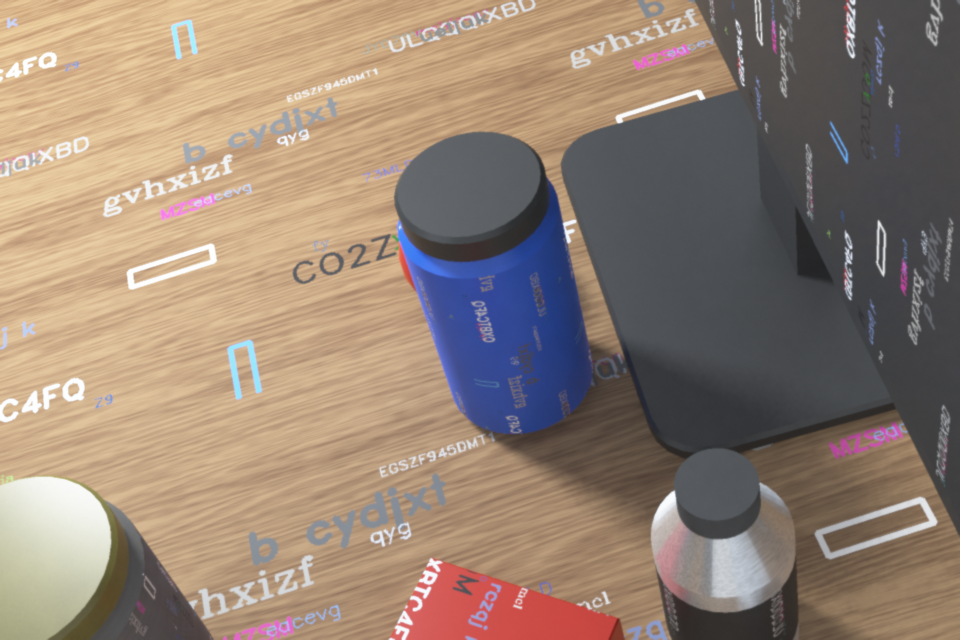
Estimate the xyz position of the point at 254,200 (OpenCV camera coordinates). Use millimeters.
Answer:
(-126, -67, 817)

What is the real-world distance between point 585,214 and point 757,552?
271 mm

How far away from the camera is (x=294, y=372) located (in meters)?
0.73

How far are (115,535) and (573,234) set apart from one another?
0.31 metres

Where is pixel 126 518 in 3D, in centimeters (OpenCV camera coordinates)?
(-13.8, 7.8, 57.1)

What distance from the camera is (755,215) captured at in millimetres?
727

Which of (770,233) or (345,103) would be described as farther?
(345,103)

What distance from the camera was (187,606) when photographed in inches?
23.78

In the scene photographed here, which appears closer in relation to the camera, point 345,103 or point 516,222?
point 516,222

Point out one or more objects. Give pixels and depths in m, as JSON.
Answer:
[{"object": "bottle", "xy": [725, 553], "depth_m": 0.518}]

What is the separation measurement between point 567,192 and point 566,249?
15.3 cm

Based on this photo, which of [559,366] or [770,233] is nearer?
[559,366]

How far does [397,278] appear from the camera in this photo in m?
0.76

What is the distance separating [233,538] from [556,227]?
21.5cm

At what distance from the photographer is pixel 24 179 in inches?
34.10

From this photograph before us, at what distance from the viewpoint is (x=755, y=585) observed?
0.52 meters

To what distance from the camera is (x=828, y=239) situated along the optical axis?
573mm

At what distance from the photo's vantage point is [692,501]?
0.51 meters
